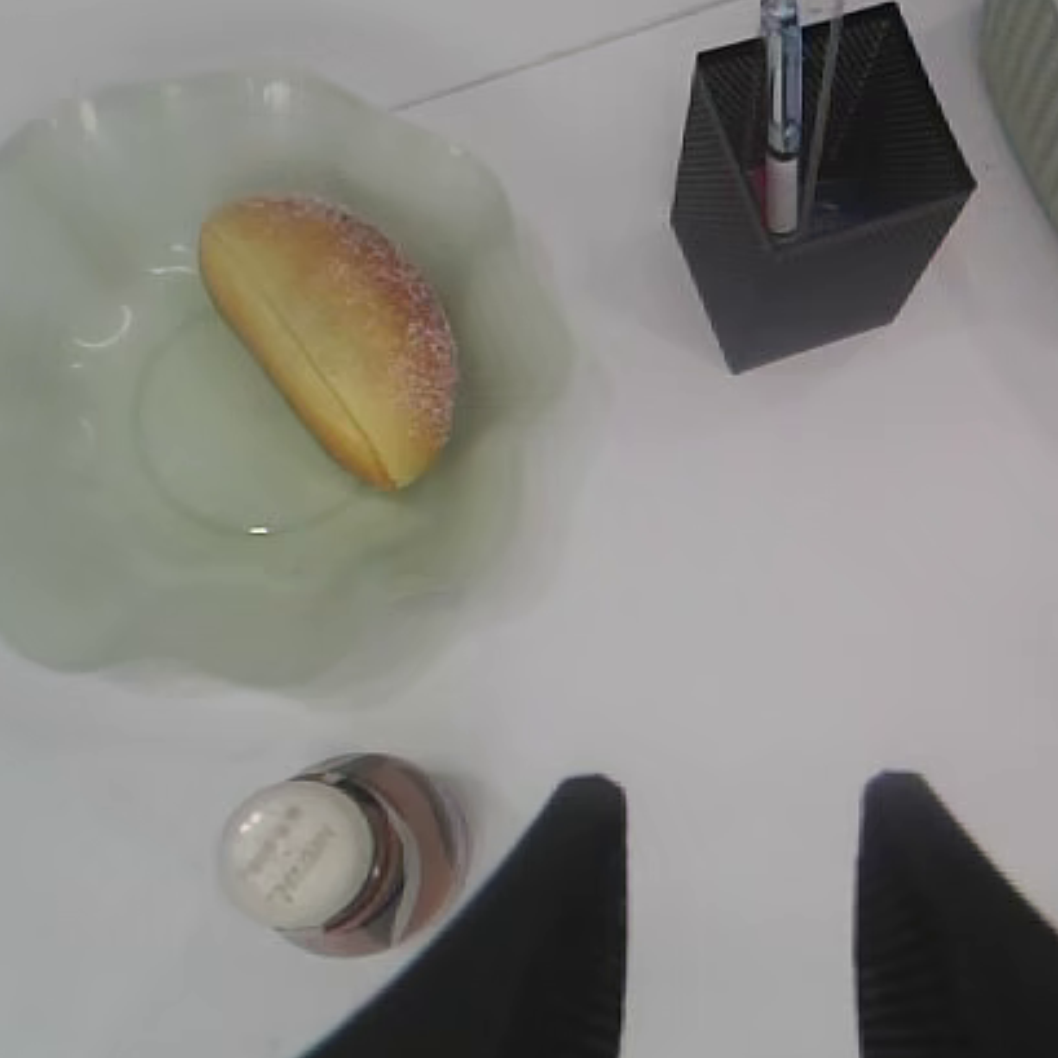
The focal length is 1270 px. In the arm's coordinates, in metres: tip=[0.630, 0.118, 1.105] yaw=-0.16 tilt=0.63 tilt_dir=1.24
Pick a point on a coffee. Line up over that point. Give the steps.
Coffee: at (319, 854)
Going straight down, the gripper lands at: (612, 856)
Offset right in the image ≈ -0.071 m
Offset up in the image ≈ 0.000 m
Image right, in the arm's axes = (cos(yaw), sin(yaw)) = (cos(-0.16), sin(-0.16)) = (0.987, -0.159)
Image up, in the arm's axes = (-sin(yaw), cos(yaw)) = (0.159, 0.987)
Move = offset right × image right + offset up × image up = -0.071 × (0.987, -0.159) + 0.000 × (0.159, 0.987) = (-0.070, 0.011) m
New position = tip + move = (0.630, 0.118) + (-0.070, 0.011) = (0.560, 0.129) m
Distance to move = √((-0.070)² + 0.011²) = 0.071 m
Lined up before moving (within 0.02 m)? 0.071 ≥ 0.02, so no
